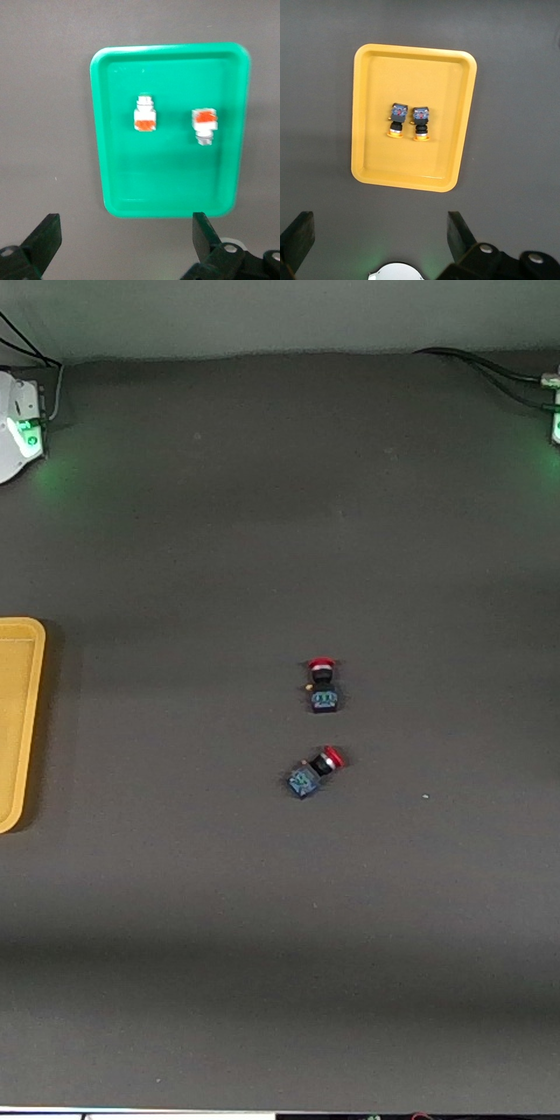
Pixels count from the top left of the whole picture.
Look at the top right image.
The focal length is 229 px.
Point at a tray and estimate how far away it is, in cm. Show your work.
Pixel: (372, 114)
Edges: (404, 188), (416, 48)
Span in the image = sqrt((416 - 404)^2 + (188 - 48)^2) = 141 px
Actual span: about 33.6 cm
Distance = focal length * actual span / span in the image = 229 * 33.6 / 141 = 54.6 cm
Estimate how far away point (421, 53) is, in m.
0.495
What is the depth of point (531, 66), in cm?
49.7
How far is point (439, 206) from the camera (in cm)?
61.6
